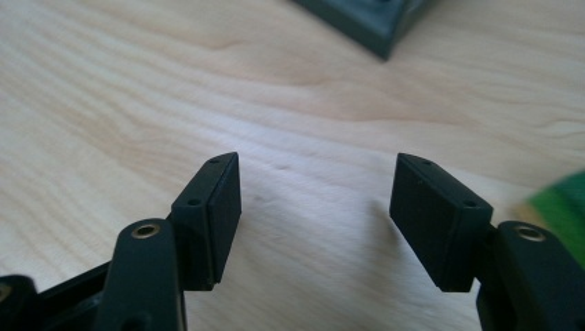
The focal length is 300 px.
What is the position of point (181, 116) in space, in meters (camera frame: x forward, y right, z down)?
(0.131, -0.048, -0.021)

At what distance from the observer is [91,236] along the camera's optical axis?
0.106 meters

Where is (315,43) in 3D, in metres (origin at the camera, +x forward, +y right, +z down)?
(0.154, 0.012, -0.063)

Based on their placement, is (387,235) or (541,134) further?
(541,134)

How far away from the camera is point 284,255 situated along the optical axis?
102 mm

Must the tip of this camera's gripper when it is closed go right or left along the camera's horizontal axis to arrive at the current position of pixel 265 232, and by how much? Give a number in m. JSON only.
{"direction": "left", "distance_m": 0.018}

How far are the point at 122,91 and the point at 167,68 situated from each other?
2.4 cm

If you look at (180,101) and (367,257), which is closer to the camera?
(367,257)

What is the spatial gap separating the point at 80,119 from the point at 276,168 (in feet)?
0.296

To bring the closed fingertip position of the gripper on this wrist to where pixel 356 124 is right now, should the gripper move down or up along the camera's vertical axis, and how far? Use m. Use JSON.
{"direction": "up", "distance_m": 0.024}

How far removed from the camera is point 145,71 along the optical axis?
144 millimetres

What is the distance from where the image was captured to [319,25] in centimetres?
16.0

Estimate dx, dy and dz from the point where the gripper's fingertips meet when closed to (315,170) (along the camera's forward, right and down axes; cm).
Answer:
(0.6, 0.0, -0.5)

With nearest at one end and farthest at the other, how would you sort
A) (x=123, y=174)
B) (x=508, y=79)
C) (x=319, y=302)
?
(x=319, y=302), (x=123, y=174), (x=508, y=79)

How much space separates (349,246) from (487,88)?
103 millimetres

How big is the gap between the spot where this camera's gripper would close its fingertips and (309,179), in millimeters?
4

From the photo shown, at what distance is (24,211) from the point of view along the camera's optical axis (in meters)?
0.111

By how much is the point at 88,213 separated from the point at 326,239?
0.088 metres

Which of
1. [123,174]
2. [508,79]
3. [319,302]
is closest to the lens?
[319,302]

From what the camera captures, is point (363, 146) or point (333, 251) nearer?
point (333, 251)

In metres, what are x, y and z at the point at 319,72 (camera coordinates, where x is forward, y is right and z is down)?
(0.144, 0.013, -0.045)

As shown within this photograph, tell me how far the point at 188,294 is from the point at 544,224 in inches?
4.89

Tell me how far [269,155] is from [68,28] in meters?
0.137

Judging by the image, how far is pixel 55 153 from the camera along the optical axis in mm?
123

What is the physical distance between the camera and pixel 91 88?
0.139 meters

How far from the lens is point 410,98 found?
0.136m

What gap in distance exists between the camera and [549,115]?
0.435 ft
